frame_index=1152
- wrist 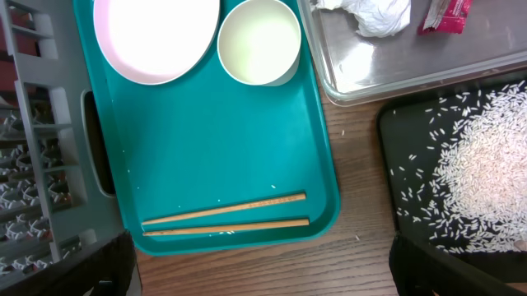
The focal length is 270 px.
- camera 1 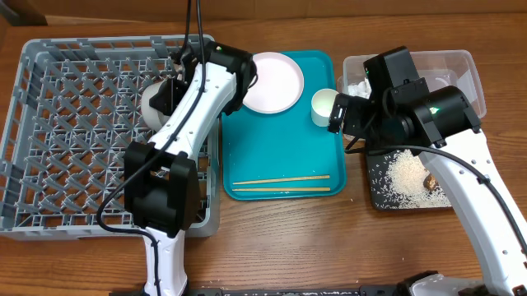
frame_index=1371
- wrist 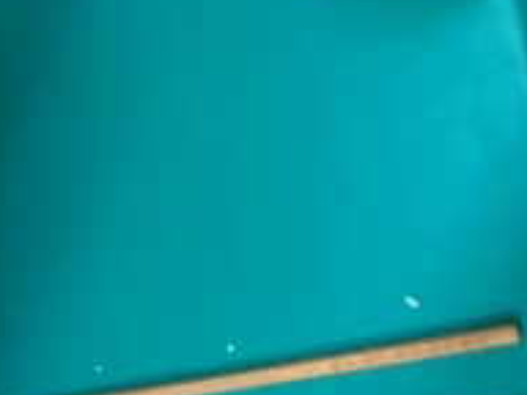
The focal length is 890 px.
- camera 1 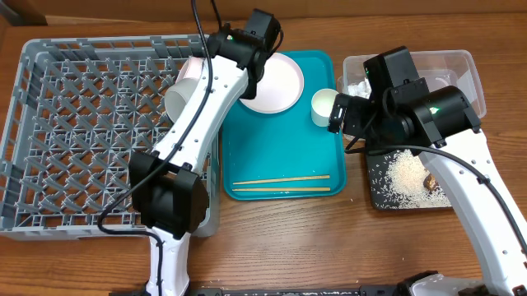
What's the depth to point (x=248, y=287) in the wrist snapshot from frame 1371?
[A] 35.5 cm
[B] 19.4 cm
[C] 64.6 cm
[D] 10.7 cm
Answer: [A] 35.5 cm
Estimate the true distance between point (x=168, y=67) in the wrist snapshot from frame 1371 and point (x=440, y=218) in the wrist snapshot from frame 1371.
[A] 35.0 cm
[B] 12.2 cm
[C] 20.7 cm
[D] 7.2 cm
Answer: [B] 12.2 cm
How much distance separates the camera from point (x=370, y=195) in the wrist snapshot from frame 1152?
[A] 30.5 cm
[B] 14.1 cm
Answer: [A] 30.5 cm
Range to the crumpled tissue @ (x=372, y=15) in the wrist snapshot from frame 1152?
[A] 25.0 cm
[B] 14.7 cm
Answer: [A] 25.0 cm
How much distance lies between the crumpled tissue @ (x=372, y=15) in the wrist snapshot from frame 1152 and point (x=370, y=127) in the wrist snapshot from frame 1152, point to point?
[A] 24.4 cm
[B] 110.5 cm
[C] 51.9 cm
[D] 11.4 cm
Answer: [D] 11.4 cm
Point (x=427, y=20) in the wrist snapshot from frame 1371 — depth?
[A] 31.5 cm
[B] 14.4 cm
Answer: [A] 31.5 cm
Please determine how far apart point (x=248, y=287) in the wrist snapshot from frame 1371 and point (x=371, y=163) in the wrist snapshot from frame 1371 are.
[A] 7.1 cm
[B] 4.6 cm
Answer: [A] 7.1 cm
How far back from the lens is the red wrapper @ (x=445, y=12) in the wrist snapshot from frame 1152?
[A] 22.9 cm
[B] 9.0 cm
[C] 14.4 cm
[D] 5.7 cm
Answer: [A] 22.9 cm
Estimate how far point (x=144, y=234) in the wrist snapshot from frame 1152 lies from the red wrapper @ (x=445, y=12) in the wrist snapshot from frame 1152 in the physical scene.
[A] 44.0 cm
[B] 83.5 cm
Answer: [A] 44.0 cm
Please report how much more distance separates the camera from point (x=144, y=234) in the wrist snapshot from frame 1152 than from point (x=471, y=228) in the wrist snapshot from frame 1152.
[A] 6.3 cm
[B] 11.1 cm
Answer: [B] 11.1 cm
